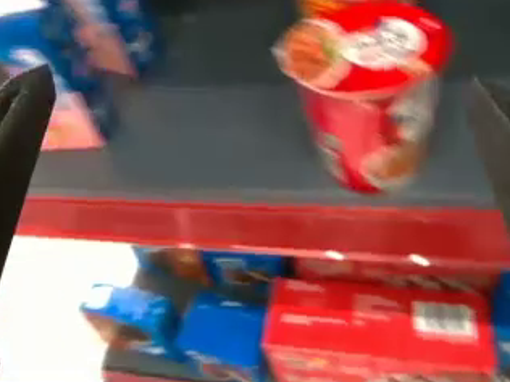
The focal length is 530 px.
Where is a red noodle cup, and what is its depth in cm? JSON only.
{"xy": [365, 55], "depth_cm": 33.1}
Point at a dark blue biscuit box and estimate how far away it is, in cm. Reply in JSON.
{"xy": [131, 315], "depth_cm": 72.6}
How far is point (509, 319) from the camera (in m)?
0.57
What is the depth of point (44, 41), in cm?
41.4
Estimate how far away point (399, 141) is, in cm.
34.1
